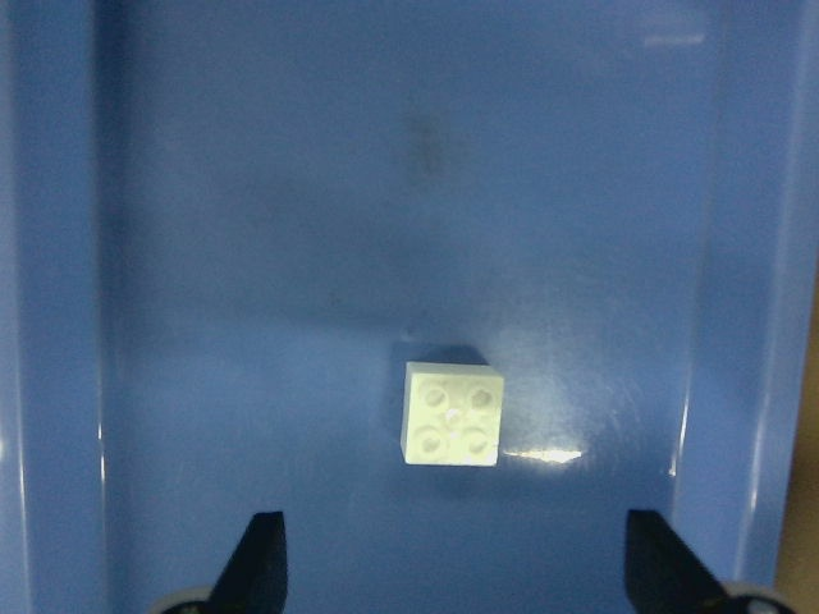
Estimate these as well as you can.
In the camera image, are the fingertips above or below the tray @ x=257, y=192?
Below.
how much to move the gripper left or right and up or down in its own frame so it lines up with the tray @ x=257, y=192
7.4cm left, 9.6cm up.
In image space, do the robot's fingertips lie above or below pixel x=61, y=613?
Above.
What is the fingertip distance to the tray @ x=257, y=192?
Approximately 14.8cm.
